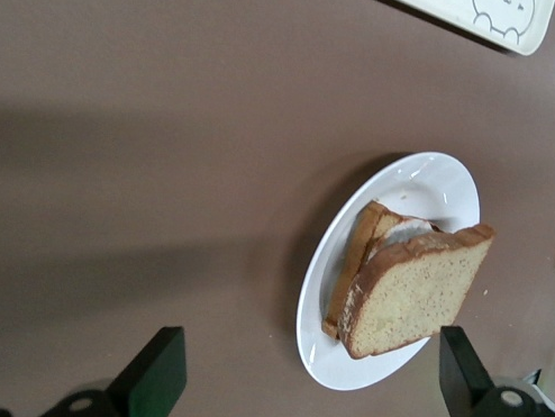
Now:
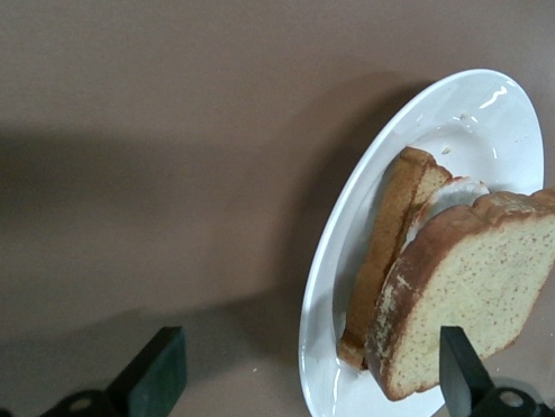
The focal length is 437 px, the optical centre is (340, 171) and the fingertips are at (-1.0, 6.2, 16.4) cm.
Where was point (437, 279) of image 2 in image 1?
[379, 288]
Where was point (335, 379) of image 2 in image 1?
[320, 344]
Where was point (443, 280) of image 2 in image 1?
[383, 288]
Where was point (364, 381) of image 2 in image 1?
[338, 347]
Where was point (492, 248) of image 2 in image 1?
[417, 270]
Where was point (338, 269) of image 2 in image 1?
[324, 277]
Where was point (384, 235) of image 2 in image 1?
[354, 256]
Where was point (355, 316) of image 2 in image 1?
[334, 306]
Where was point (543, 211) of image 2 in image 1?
[455, 246]
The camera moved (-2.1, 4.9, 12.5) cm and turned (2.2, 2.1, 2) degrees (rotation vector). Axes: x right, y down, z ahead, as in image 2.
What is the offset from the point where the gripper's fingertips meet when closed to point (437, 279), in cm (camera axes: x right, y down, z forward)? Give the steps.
Match in image 1: (379, 288)
Lens distortion: small
With the camera's turn undone = (379, 288) rotated by (-2.2, -2.1, -2) degrees = (368, 305)
Shift in x = 368 - 437 = -69 px
Pixels from centre = 368 - 340 = 28 px
Depth = (focal length * move right - pixels from centre * move ahead) / shift = (437 * (-2.1) - 28 * 12.5) / (-69) = (-917.7 - 350) / (-69) = -1267.7 / (-69) = 18.4 cm
Right of the camera = (x - centre x) * depth / focal length = (437 - 340) * 18.4 / 437 = 4.1 cm
Down from the camera = (y - centre y) * depth / focal length = (279 - 171) * 18.4 / 437 = 4.5 cm
Offset = (right, down, depth) - fingertips = (4.1, 4.5, 18.4) - (-1.0, 6.2, 16.4) = (5.1, -1.7, 2.0) cm
Between the fingers? no
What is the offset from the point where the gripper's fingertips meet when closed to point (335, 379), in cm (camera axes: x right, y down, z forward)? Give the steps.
Match in image 1: (320, 344)
Lens distortion: small
With the camera's turn undone = (320, 344) rotated by (-2.2, -2.1, -2) degrees = (310, 365)
Shift in x = 310 - 335 = -25 px
Pixels from centre = 310 - 340 = -30 px
Depth = (focal length * move right - pixels from centre * move ahead) / shift = (437 * (-2.1) - (-30) * 12.5) / (-25) = (-917.7 - (-375)) / (-25) = -542.7 / (-25) = 21.7 cm
Right of the camera = (x - centre x) * depth / focal length = (335 - 340) * 21.7 / 437 = -0.2 cm
Down from the camera = (y - centre y) * depth / focal length = (379 - 171) * 21.7 / 437 = 10.3 cm
Offset = (right, down, depth) - fingertips = (-0.2, 10.3, 21.7) - (-1.0, 6.2, 16.4) = (0.8, 4.1, 5.3) cm
Between the fingers? no
